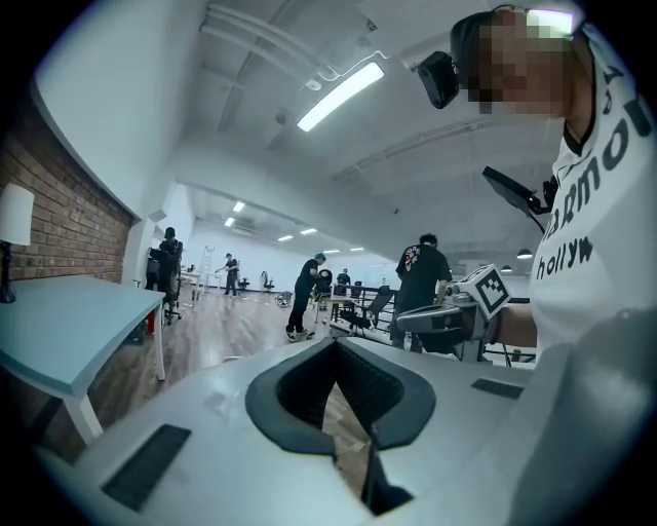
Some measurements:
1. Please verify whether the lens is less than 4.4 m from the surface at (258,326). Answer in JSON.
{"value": true}
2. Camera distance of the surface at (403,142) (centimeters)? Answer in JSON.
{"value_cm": 211.6}
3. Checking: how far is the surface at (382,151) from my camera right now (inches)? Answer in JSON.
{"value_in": 95.3}
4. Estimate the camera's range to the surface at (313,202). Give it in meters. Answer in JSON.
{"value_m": 3.141}
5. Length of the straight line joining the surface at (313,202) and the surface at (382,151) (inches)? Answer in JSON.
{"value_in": 66.5}
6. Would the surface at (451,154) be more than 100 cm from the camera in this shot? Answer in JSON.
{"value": true}
